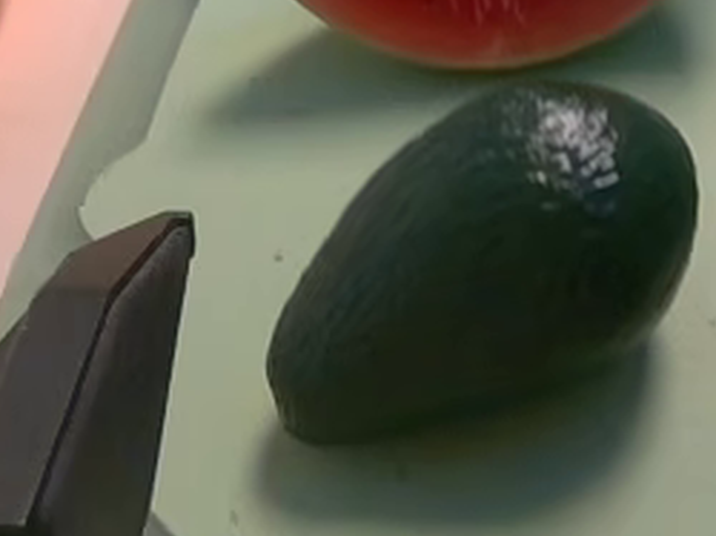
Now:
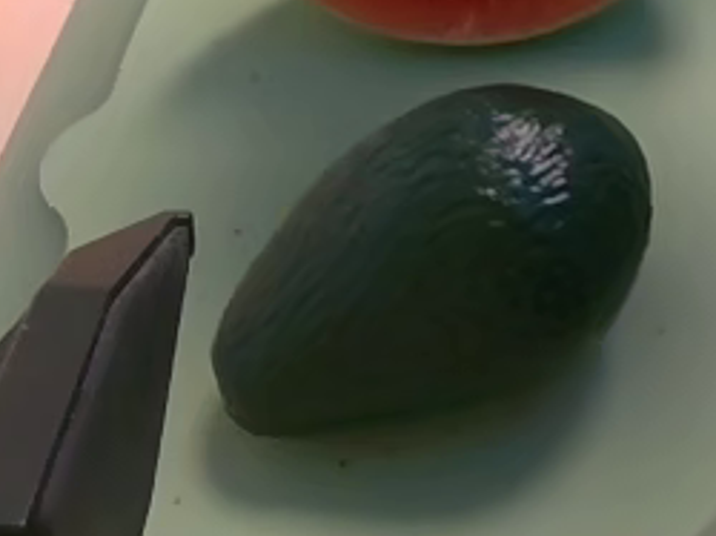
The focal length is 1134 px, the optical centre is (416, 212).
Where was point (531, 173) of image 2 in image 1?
[579, 157]
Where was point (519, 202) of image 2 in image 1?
[570, 184]
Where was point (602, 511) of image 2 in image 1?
[669, 504]
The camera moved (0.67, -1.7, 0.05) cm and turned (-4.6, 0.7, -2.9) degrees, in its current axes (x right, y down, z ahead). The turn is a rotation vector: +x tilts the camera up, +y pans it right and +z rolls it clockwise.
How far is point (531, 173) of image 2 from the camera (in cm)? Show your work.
In image 1: (579, 157)
Lens distortion: small
Corrected for the turn = (579, 157) rotated by (4.6, -0.7, 2.9) degrees = (571, 73)
Disparity in y = 73 - 173 = -100 px
Pixels from centre = 73 - 212 = -139 px
Depth = (focal length * move down - pixels from centre * move ahead) / disparity = (1134 * (-1.7) - (-139) * 0.05) / (-100) = (-1927.8 - (-6.95)) / (-100) = -1920.85 / (-100) = 19.2 cm
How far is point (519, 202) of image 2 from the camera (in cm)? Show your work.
In image 1: (570, 184)
Lens distortion: small
Corrected for the turn = (570, 184) rotated by (4.6, -0.7, 2.9) degrees = (560, 100)
Disparity in y = 100 - 202 = -102 px
Pixels from centre = 100 - 212 = -112 px
Depth = (focal length * move down - pixels from centre * move ahead) / disparity = (1134 * (-1.7) - (-112) * 0.05) / (-102) = (-1927.8 - (-5.6)) / (-102) = -1922.2 / (-102) = 18.8 cm
